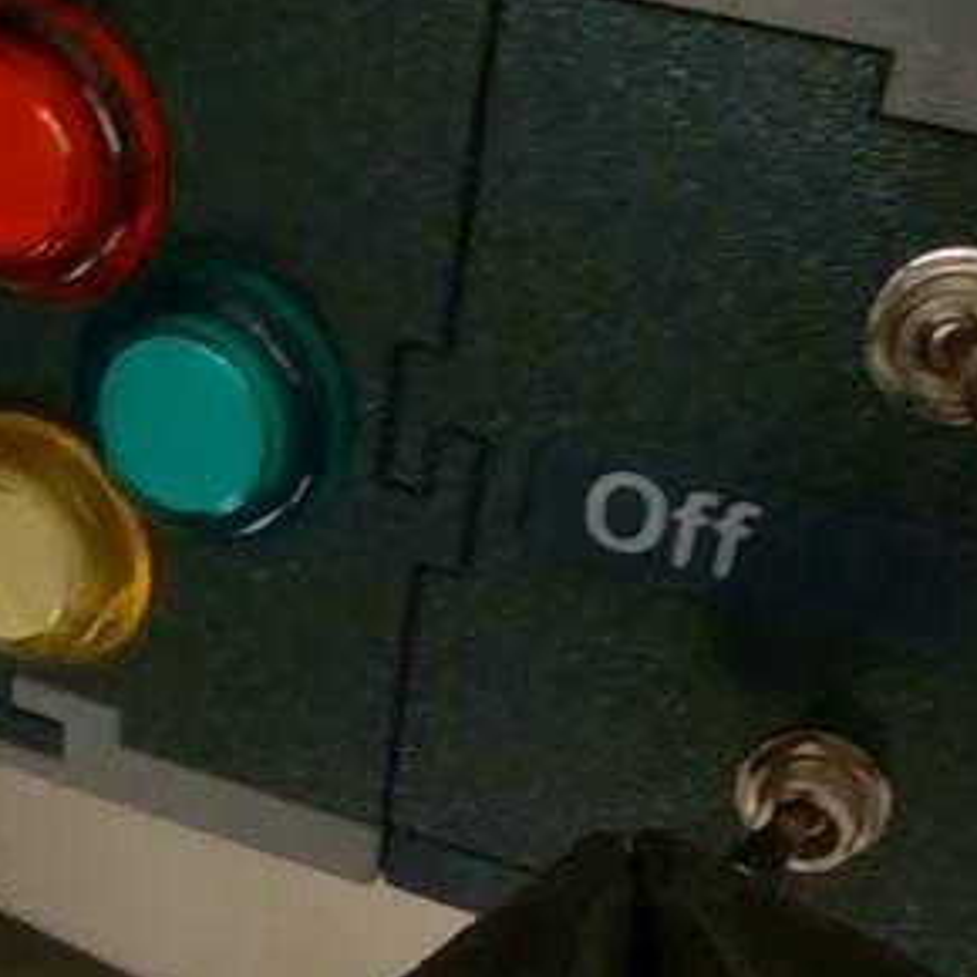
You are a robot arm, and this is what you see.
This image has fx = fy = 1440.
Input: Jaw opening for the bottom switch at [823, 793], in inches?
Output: roughly 0.7 in
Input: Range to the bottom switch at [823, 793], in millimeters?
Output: roughly 157 mm
